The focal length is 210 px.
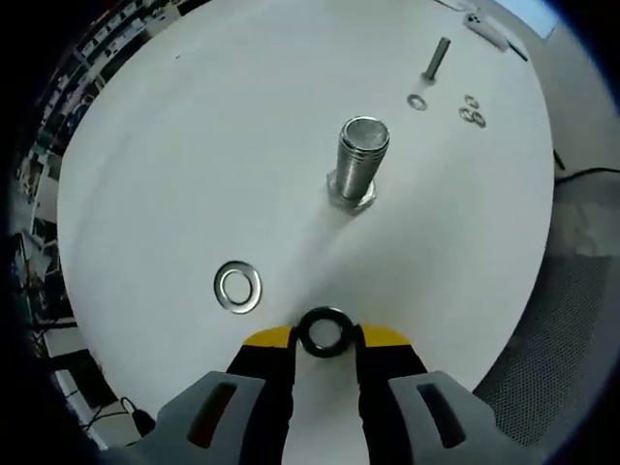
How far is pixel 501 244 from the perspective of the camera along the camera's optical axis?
0.424ft

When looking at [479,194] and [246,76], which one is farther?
[246,76]

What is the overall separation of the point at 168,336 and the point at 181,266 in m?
0.069

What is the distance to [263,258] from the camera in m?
0.132

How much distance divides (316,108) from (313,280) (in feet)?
0.444

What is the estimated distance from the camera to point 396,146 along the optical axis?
0.464 feet

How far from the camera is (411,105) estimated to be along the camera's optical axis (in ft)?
0.483

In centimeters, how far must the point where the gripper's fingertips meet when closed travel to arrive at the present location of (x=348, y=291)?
2.4

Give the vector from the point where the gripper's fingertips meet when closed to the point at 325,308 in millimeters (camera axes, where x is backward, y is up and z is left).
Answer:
(-1, 5, -3)

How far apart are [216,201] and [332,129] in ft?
0.343

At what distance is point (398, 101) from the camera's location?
0.148 metres

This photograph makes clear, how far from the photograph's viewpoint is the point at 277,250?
0.133 m

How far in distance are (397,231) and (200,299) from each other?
0.500 feet

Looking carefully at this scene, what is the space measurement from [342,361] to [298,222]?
10.1cm

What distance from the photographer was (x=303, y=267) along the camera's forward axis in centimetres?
13.1

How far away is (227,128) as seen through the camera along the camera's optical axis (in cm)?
14.7

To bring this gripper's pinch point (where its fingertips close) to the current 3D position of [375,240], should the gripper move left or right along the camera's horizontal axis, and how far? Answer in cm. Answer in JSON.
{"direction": "right", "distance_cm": 3.6}

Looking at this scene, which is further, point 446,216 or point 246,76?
point 246,76

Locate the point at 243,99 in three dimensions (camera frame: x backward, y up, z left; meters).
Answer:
(-0.152, 0.130, 0.076)

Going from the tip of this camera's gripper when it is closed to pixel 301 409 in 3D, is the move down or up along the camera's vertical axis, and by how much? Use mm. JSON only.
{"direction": "down", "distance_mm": 84}

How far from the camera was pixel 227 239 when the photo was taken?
13.5cm

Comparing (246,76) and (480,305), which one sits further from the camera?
(246,76)

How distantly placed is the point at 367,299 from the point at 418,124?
148mm

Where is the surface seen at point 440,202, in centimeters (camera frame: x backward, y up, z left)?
(-13.5, 2.5, -8.7)

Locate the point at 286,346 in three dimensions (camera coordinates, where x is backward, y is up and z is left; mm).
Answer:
(-81, -49, 17)
